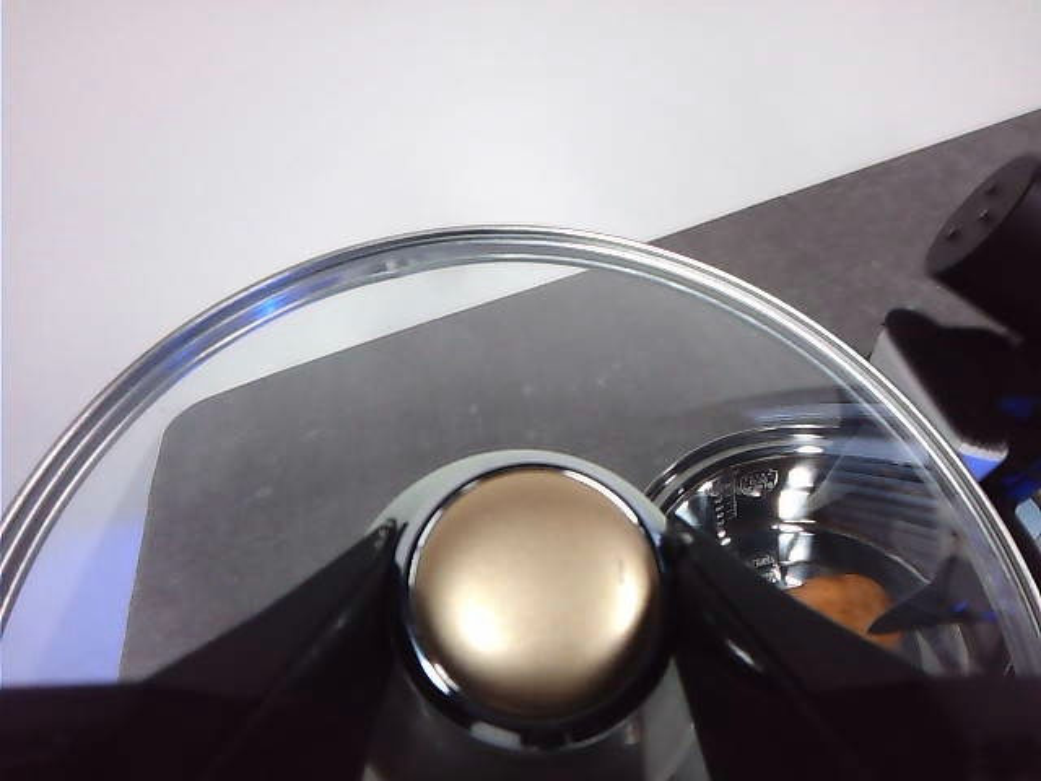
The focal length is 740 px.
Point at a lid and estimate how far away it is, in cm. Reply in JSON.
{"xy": [244, 456], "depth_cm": 78.4}
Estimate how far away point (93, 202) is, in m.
0.76
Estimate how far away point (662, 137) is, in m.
0.88
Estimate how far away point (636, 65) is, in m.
0.82
